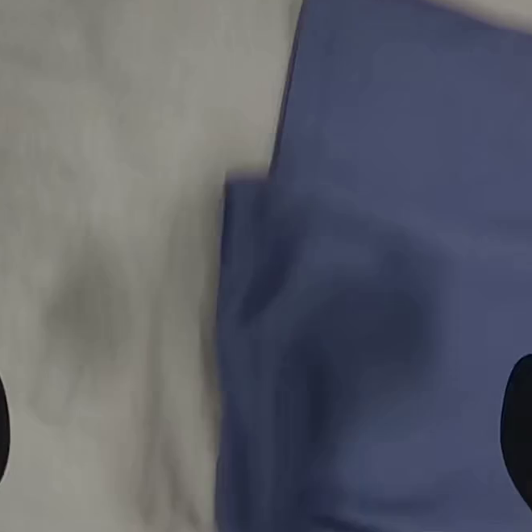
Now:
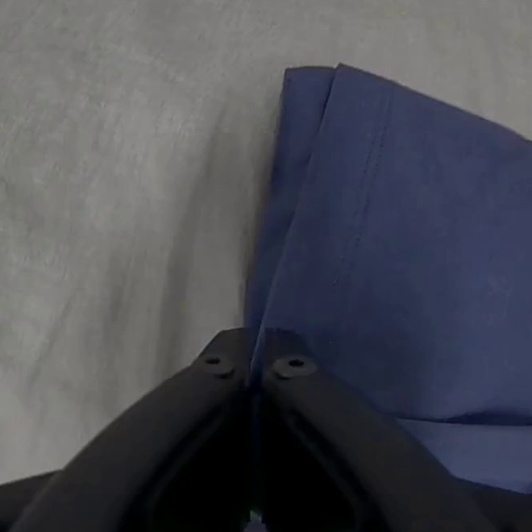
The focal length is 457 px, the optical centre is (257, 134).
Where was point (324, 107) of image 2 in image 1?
[260, 200]
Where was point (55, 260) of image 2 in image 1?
[69, 336]
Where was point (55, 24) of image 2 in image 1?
[43, 141]
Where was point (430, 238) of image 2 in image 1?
[347, 296]
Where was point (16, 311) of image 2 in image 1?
[45, 375]
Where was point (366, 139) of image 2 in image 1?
[294, 223]
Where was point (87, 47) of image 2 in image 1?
[71, 161]
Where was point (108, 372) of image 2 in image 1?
[116, 412]
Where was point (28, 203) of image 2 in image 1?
[43, 294]
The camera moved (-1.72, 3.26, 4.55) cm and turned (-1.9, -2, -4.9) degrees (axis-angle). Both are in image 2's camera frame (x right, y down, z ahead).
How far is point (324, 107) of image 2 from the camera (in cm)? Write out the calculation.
Same point in image 1: (260, 200)
Lens distortion: small
Corrected for the turn = (260, 200) rotated by (1.9, 2, 4.9) degrees = (271, 185)
Shift in y = 185 - 107 = 78 px
Pixels from centre = 185 - 134 = 51 px
Depth = (focal length × move down - pixels from centre × move ahead) / shift = (457 × 3.26 - 51 × 4.55) / 78 = (1489.82 - 232.05) / 78 = 1257.77 / 78 = 16.1 cm
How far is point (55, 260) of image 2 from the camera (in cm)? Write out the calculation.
Same point in image 1: (69, 336)
Lens distortion: too large to triangulate
Estimated depth ≈ 12.5 cm
